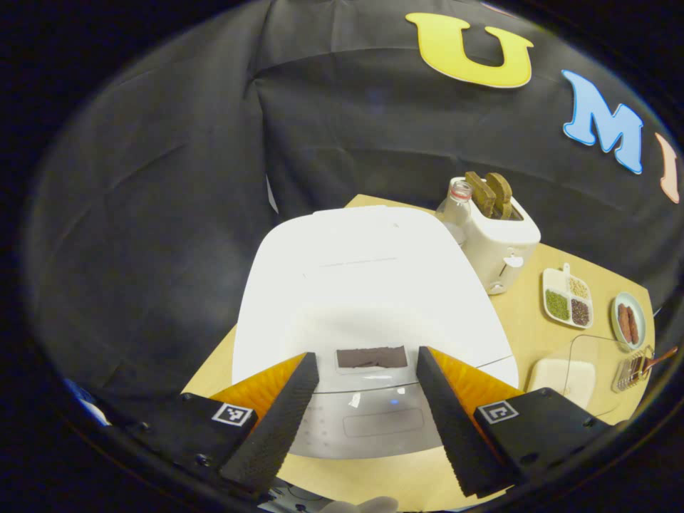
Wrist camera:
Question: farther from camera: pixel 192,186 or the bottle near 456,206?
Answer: Farther: pixel 192,186

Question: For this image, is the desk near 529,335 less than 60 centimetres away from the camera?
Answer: yes

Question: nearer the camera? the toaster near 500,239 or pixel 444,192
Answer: The toaster near 500,239, by the look of it.

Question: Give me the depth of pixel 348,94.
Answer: I'd estimate 49.1 centimetres.

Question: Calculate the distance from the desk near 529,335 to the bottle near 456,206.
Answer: 32.1 centimetres or so.

